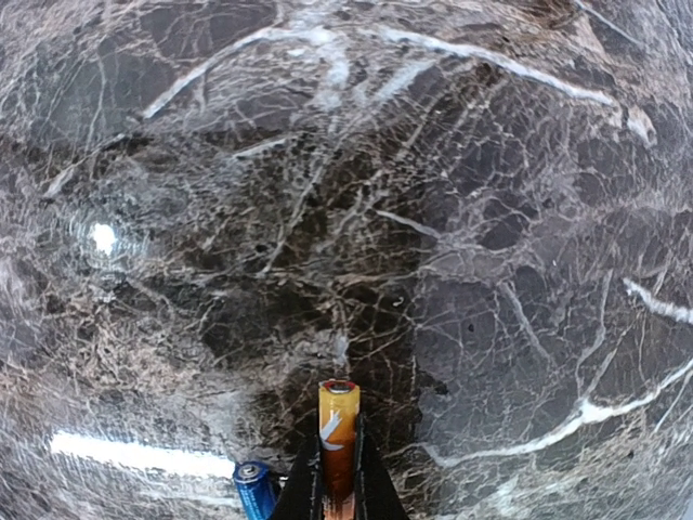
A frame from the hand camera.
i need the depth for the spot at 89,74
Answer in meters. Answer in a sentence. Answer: I'd estimate 0.084 m.
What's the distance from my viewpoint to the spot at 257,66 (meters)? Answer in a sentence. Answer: It's about 0.087 m away.
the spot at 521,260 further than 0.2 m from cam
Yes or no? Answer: no
